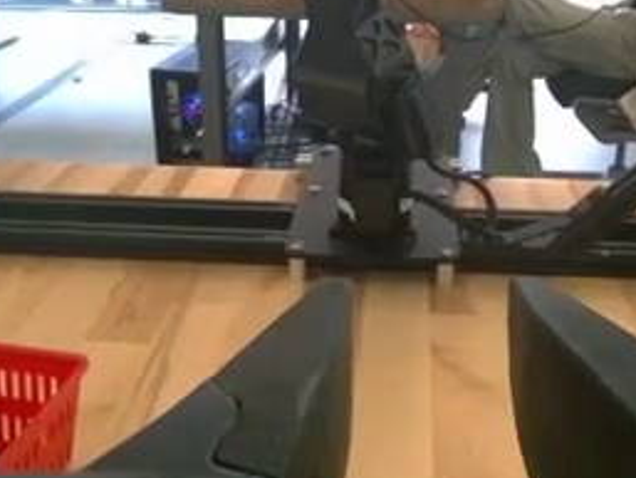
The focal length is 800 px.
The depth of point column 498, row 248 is 0.583 meters.
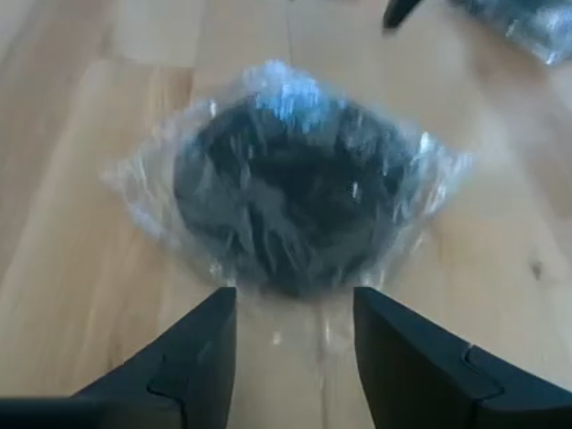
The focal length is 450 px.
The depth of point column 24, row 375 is 0.105 meters.
